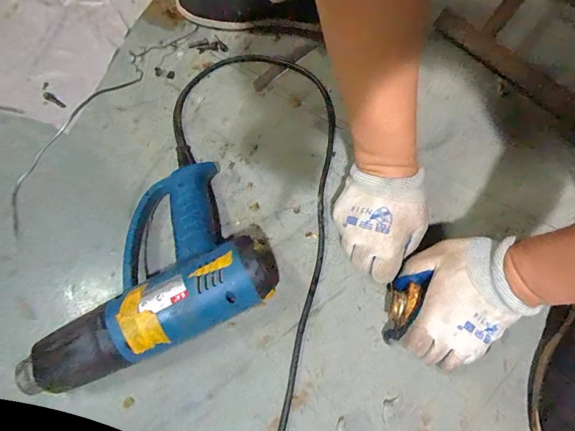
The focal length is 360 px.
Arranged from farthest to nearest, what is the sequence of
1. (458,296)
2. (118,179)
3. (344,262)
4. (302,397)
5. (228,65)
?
(228,65), (118,179), (344,262), (302,397), (458,296)

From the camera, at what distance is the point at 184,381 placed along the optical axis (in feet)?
1.24

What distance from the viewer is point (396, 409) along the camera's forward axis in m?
0.36

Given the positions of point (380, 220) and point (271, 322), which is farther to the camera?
point (271, 322)

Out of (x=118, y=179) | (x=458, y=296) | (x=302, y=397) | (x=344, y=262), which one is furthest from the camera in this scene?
(x=118, y=179)

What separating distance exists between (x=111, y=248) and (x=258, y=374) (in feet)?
0.73

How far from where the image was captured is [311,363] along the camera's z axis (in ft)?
1.25

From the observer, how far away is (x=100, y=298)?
0.41 meters

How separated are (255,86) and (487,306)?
1.329 ft

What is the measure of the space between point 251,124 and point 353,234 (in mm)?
230

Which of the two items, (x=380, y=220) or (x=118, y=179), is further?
(x=118, y=179)

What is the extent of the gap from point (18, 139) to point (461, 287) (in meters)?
0.57

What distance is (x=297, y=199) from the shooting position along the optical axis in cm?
45.4

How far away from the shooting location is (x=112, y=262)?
429 mm

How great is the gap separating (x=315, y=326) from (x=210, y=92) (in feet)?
1.13

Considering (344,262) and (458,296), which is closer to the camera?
(458,296)

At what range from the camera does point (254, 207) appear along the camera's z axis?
44.9 cm

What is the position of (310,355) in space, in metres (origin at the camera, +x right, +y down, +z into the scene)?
(0.025, 0.148, 0.384)

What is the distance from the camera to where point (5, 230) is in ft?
1.49

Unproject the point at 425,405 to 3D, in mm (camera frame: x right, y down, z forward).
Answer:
(141, 194, 363)

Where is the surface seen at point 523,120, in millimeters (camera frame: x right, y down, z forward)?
(336, -135, 495)

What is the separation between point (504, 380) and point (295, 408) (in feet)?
0.72

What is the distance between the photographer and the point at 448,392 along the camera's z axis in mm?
366
